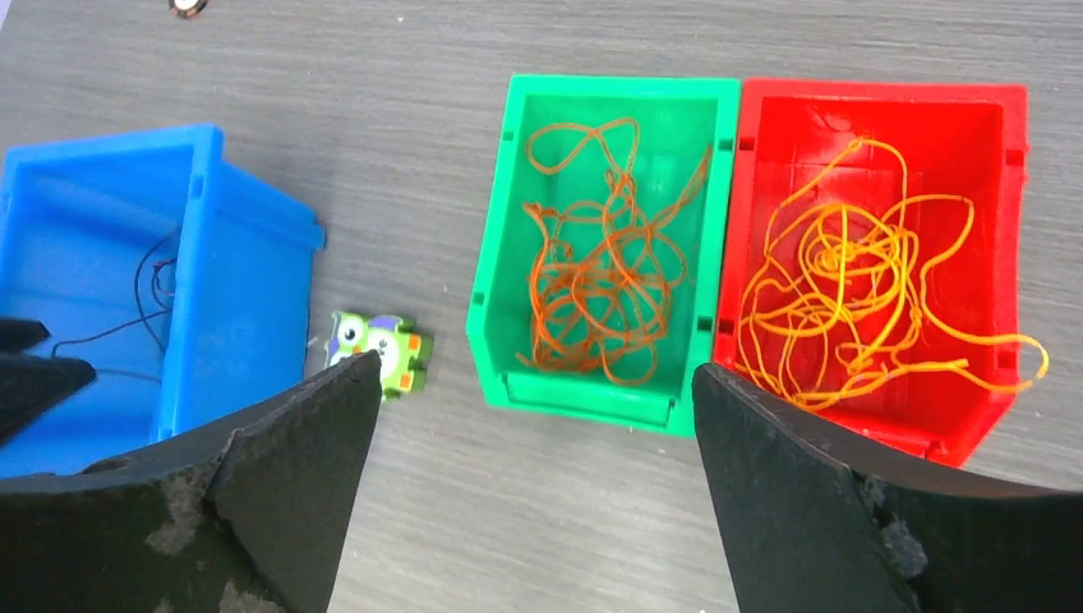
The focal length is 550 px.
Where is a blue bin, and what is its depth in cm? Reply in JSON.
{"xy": [121, 201], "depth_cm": 38.3}
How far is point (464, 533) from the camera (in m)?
0.348
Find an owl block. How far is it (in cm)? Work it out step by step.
Pixel: (381, 332)
Edge pixels: (327, 344), (425, 364)
Apparent size = √((425 - 327)² + (364 - 344)²) = 100 px
Real size ≈ 6.9 cm
Distance from the camera = focal length · real size / apparent size = 550 · 6.9 / 100 = 38.0 cm
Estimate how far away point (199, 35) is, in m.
0.464
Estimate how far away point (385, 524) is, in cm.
36.0
